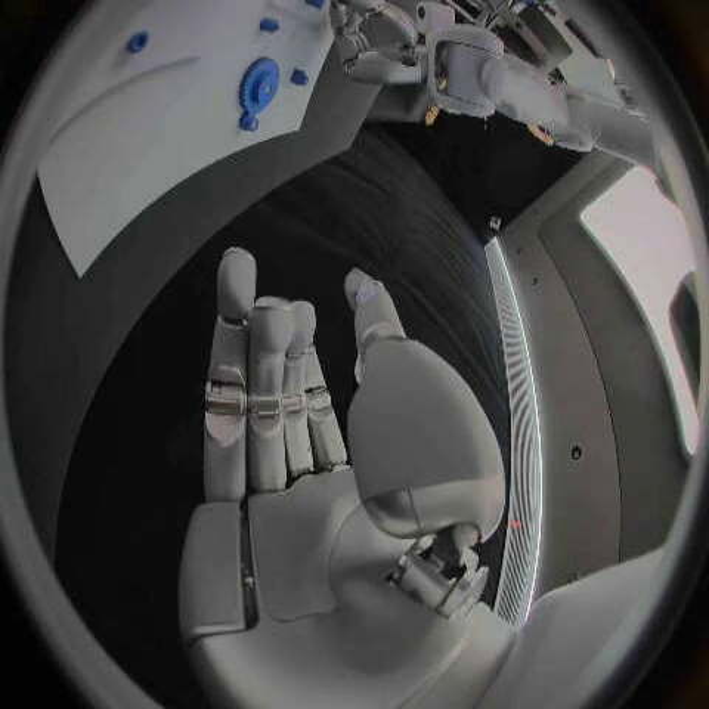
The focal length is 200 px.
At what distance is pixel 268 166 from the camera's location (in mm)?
295

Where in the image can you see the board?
(105,148)

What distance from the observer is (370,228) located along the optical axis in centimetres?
103.8

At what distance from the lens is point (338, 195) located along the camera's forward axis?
100.6cm

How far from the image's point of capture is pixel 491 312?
1610 mm

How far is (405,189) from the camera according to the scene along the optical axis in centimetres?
151.7

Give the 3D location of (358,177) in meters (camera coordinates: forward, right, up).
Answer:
(1.187, 0.068, 0.986)

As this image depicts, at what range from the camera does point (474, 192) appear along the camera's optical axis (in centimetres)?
213.7

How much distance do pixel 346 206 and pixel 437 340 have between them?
78.3 centimetres

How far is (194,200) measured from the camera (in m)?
0.19

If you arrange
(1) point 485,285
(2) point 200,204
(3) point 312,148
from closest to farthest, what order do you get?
(2) point 200,204
(3) point 312,148
(1) point 485,285

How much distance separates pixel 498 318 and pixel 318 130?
6.875 feet

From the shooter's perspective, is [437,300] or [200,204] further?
[437,300]

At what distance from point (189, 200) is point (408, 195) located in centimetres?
178.1

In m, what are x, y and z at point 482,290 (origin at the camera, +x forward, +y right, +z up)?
(1.662, 1.312, 0.506)

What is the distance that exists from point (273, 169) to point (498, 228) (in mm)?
3294

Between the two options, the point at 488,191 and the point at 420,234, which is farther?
the point at 488,191

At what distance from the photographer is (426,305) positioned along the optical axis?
106.2 centimetres
